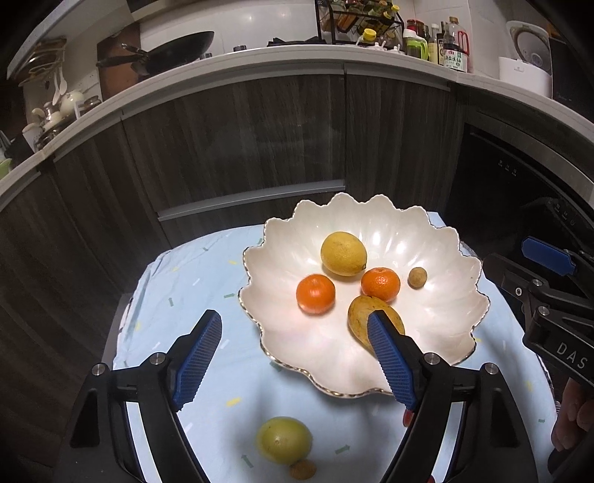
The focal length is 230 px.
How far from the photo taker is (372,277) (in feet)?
0.81

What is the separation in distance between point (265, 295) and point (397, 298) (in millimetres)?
164

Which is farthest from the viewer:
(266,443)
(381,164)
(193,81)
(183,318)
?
(381,164)

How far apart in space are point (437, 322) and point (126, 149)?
2.509 feet

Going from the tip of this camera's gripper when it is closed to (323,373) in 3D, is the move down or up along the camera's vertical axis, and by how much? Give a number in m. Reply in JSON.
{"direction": "down", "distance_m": 0.072}

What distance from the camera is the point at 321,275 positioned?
25.7 centimetres

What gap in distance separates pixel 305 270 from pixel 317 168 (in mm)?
393

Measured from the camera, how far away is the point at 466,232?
0.61 metres

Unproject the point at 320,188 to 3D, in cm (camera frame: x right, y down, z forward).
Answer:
(7.9, -18.7, 63.8)

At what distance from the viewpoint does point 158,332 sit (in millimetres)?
251

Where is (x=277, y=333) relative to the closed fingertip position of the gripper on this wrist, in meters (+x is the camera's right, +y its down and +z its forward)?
(-0.016, 0.044, 0.083)

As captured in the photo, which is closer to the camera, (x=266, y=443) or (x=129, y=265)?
(x=266, y=443)

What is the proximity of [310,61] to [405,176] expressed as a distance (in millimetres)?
453

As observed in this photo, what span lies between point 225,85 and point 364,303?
53.8 cm

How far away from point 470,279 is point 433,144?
0.57 metres

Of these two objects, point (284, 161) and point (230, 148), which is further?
point (284, 161)

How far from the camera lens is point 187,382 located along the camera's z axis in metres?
0.07

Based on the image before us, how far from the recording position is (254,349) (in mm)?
239

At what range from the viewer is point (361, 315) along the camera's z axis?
0.705 ft

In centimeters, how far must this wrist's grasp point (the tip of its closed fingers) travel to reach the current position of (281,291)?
14.5

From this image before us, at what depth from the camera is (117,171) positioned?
1.593ft

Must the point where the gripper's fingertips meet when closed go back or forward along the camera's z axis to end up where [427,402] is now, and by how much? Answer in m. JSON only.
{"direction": "back", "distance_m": 0.081}

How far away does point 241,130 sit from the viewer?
1.638ft

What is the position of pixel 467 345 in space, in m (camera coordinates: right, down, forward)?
(0.157, 0.084, 0.148)

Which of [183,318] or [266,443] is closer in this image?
[266,443]

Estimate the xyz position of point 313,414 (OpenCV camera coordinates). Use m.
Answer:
(0.020, 0.157, 0.181)

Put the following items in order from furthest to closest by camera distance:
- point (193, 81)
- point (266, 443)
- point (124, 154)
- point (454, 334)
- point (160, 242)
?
point (160, 242), point (124, 154), point (193, 81), point (454, 334), point (266, 443)
